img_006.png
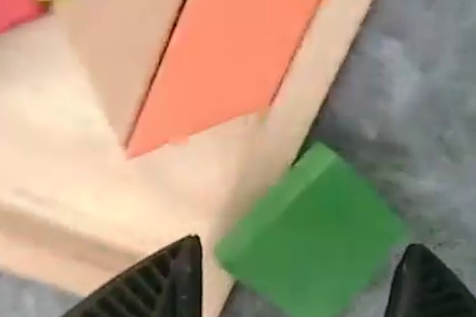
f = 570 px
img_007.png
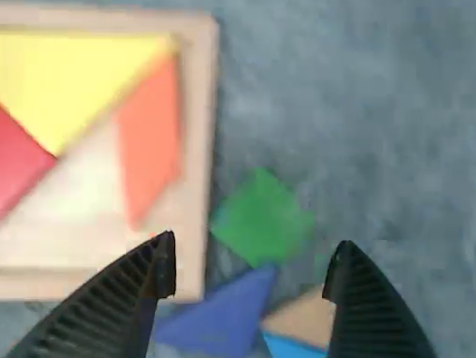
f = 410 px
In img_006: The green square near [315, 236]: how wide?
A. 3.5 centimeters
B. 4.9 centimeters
A.
